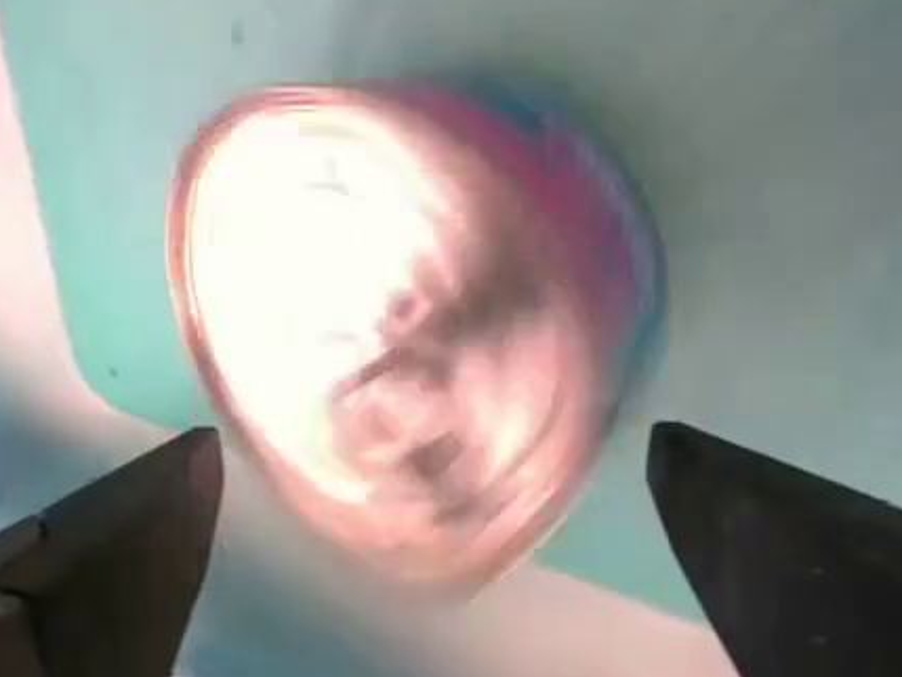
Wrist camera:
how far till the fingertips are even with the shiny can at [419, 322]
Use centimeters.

Around 1.9 centimeters

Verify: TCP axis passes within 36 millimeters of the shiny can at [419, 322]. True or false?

True

